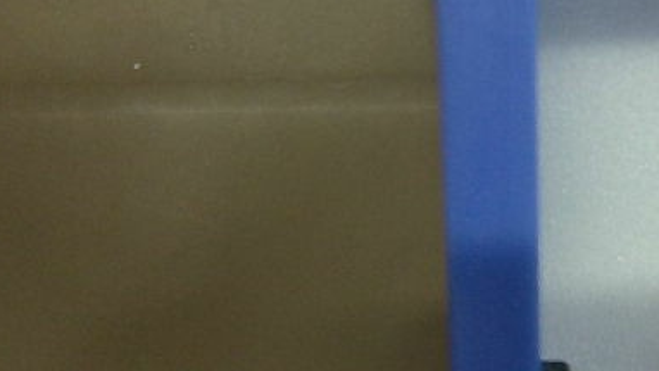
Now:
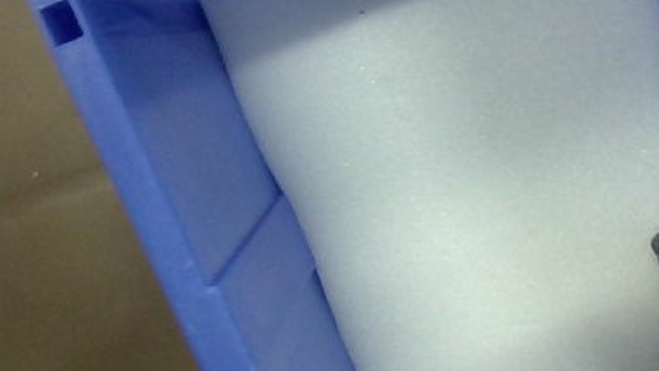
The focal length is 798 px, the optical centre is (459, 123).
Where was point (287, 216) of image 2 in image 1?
hidden
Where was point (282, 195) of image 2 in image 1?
hidden
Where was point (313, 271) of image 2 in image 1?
hidden
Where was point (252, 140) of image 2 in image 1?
hidden
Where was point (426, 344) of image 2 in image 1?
out of view
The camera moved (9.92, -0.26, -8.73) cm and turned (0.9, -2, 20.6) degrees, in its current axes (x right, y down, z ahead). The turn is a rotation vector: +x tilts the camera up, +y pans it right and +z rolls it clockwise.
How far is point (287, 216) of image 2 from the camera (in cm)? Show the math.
In image 1: hidden, so can't triangulate
Depth by eye ≈ 30.5 cm
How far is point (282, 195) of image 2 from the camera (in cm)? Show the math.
In image 1: hidden, so can't triangulate
Depth by eye ≈ 30.9 cm
